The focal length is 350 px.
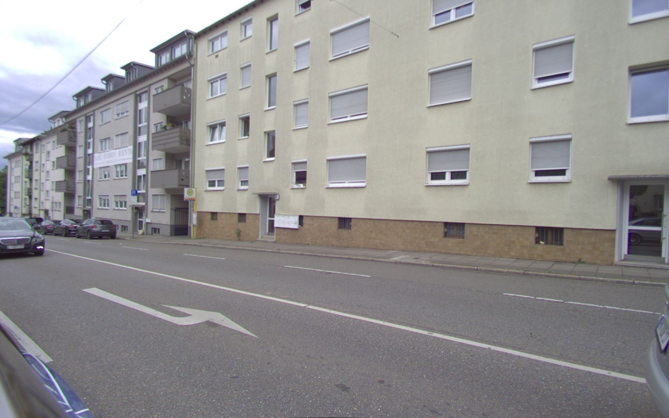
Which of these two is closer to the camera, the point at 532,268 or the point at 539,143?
the point at 532,268

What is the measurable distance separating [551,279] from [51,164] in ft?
189

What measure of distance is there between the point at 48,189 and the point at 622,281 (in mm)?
60112

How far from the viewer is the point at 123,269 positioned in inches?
379

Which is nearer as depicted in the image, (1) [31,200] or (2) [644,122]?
(2) [644,122]

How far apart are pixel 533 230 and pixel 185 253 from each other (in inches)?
519

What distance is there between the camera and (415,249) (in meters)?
13.4

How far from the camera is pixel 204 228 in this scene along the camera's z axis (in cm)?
2286

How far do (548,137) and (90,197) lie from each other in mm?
41639

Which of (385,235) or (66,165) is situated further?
(66,165)

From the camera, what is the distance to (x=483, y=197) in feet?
38.9

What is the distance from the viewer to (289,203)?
58.3ft

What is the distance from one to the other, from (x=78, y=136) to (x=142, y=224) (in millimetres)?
18228

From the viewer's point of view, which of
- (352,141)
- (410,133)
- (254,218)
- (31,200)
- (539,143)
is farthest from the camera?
(31,200)

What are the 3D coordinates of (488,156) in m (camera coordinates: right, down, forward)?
(5.37, -1.69, 11.75)

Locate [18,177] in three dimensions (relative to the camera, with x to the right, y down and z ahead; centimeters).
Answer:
(-5327, -502, 5952)

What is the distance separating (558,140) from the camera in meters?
10.6

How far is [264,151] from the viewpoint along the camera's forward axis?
756 inches

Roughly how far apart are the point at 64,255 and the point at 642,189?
66.5 ft

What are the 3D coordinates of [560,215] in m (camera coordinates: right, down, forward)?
(6.96, 0.22, 10.46)

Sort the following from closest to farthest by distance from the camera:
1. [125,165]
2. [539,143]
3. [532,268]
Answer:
[532,268] < [539,143] < [125,165]

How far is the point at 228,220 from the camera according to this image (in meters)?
21.0

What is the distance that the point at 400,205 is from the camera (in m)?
13.8
